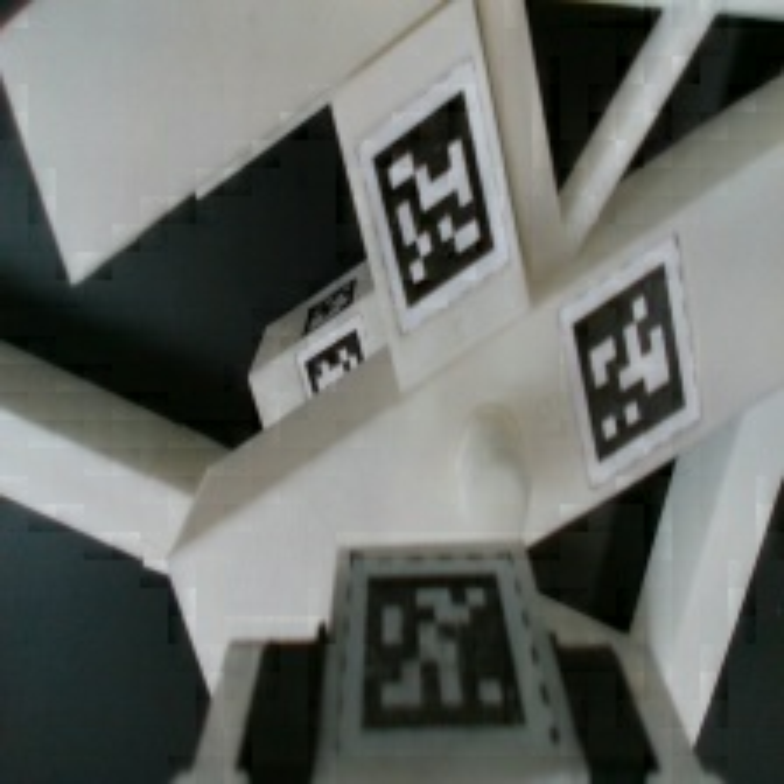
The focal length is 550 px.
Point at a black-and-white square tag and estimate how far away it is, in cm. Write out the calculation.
Position in the image: (628, 341)
Endpoints: (573, 370), (691, 353)
Apparent size = √((691 - 573)² + (370 - 353)²) = 119 px
Actual size ≈ 2.5 cm
Distance from the camera = focal length · actual size / apparent size = 550 · 2.5 / 119 = 11.6 cm
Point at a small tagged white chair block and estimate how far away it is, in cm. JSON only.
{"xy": [306, 351], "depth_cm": 18.4}
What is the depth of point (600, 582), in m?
0.242
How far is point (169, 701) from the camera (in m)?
0.253
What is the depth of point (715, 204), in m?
0.113
